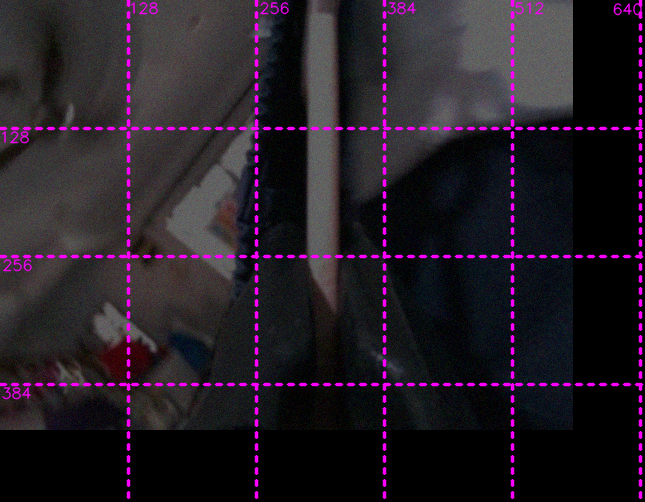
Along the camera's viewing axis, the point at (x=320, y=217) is 0.070 metres out.
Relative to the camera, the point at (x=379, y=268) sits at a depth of 0.067 metres.
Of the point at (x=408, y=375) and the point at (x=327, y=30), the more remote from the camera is the point at (x=327, y=30).
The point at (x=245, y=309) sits 0.063 metres from the camera.
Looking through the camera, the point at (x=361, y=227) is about 0.080 metres away.
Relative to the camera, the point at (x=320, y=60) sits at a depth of 0.082 metres.
